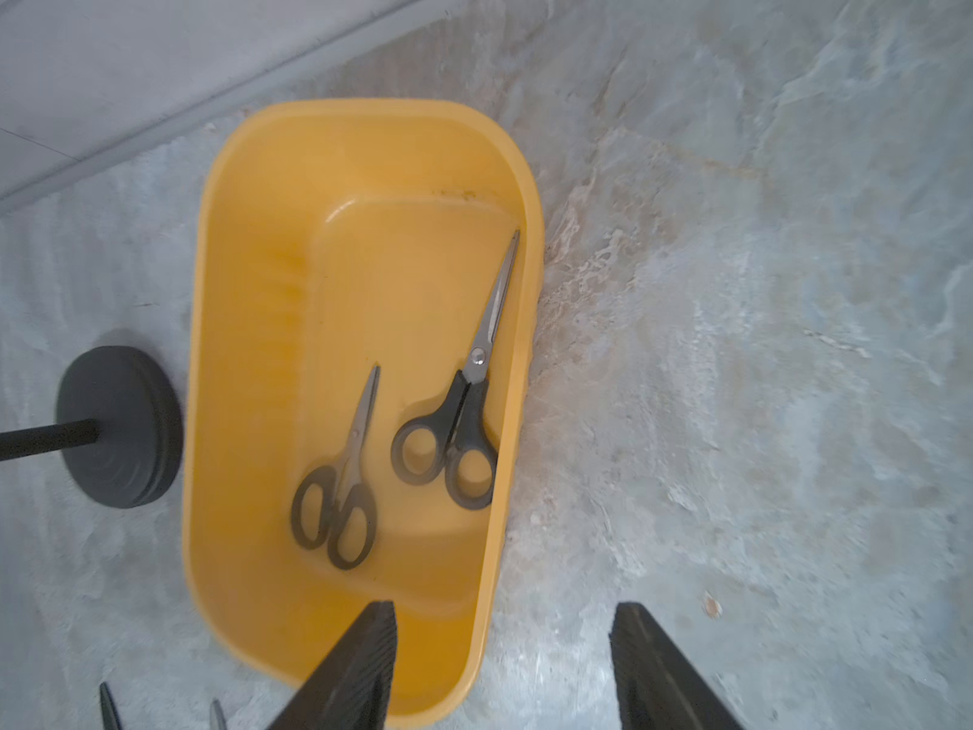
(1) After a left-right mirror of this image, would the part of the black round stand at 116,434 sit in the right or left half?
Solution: right
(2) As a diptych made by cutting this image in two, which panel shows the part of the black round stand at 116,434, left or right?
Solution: left
